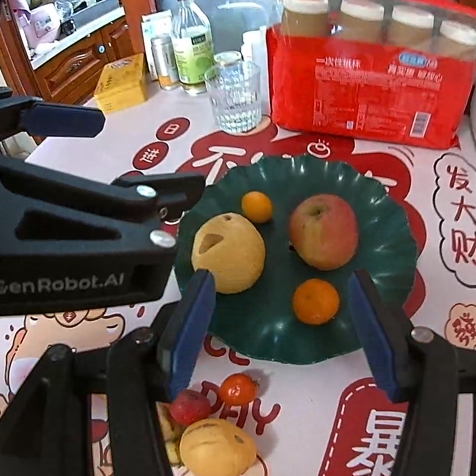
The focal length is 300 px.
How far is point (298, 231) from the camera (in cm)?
26.3
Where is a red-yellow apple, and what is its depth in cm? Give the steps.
Position in the image: (322, 227)
Edges: (323, 194), (323, 270)
Apparent size = 270 - 194 = 76 px
Physical size ≈ 6.8 cm
Depth = focal length × physical size / apparent size = 300 × 6.8 / 76 = 26.8 cm
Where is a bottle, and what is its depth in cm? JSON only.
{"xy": [192, 43], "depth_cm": 46.1}
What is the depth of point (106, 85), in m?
0.50
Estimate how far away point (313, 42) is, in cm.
32.8
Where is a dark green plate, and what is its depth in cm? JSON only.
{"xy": [256, 322], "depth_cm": 25.1}
